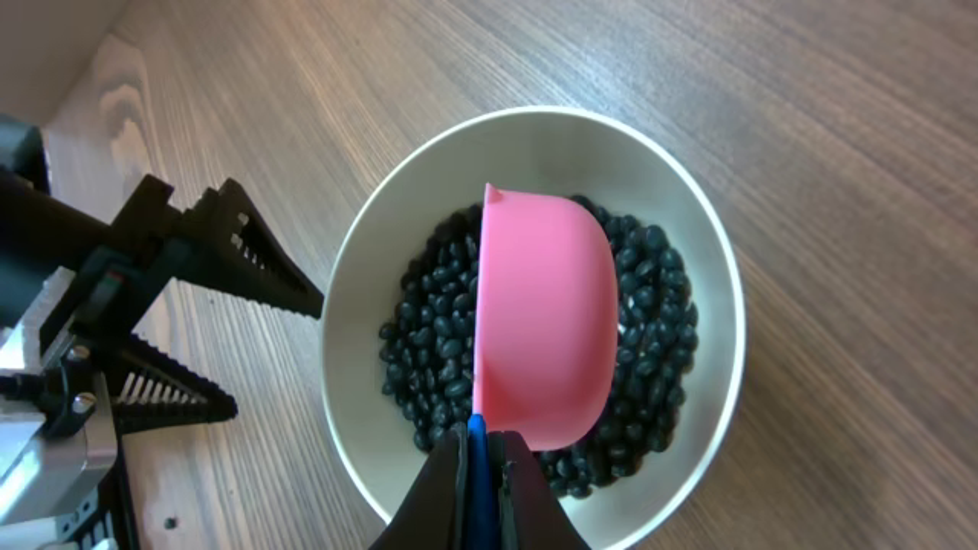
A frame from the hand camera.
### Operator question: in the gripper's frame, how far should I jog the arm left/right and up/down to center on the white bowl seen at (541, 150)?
right by 2.3 centimeters, then up by 3.2 centimeters

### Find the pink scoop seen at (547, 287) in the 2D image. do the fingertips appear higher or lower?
lower

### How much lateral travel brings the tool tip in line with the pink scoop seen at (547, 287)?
right by 1.5 centimeters

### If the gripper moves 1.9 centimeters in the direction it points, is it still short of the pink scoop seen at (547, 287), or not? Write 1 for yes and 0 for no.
1

